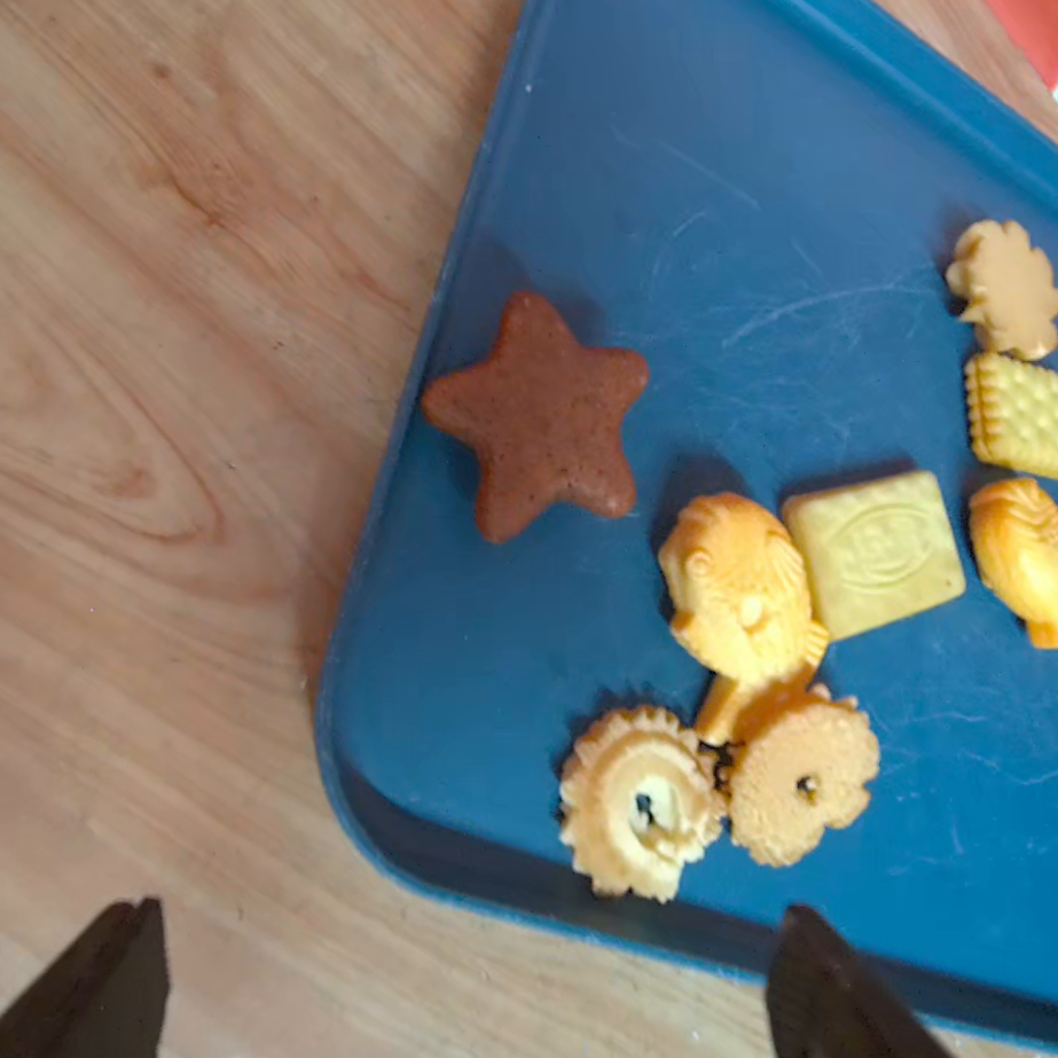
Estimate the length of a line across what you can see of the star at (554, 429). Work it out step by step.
True span ≈ 4.5 cm
Opposite edges: (501, 318), (596, 514)
Apparent span = √((596 - 501)² + (514 - 318)²) = 218 px
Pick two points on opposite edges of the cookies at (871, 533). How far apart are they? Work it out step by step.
True span ≈ 3.7 cm
Opposite edges: (855, 484), (900, 621)
Apparent span = √((900 - 855)² + (621 - 484)²) = 144 px
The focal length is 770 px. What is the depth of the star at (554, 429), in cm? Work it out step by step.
Depth = focal length · true span / apparent span = 770 · 4.5 / 218 = 15.9 cm
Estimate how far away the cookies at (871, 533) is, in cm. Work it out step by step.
Depth = focal length · true span / apparent span = 770 · 3.7 / 144 = 19.8 cm
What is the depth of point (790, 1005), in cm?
8.8
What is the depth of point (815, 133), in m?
0.24
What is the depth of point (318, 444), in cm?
16.9
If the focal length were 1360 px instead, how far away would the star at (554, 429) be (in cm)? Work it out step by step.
Depth = focal length · true span / apparent span = 1360 · 4.5 / 218 = 28.1 cm
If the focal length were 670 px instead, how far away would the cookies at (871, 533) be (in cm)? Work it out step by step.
Depth = focal length · true span / apparent span = 670 · 3.7 / 144 = 17.2 cm
